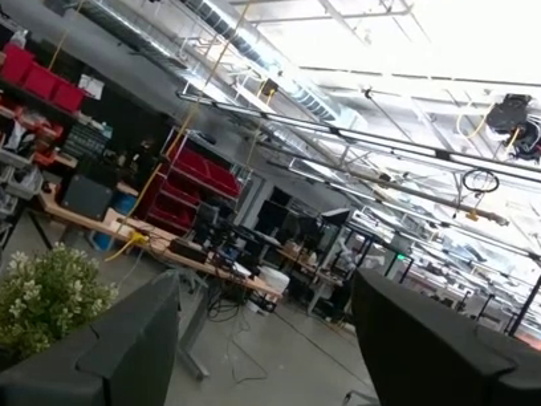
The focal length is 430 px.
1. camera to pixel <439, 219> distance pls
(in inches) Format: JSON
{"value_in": 204.3}
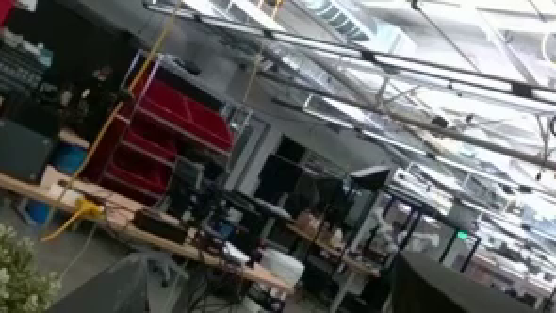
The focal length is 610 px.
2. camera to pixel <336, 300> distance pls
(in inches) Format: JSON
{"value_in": 210.5}
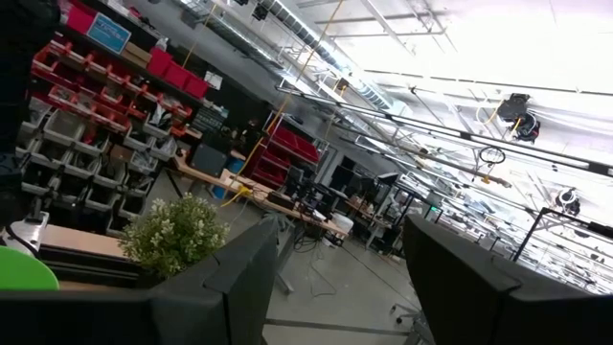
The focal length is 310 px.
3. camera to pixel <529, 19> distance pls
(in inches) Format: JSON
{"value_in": 99.9}
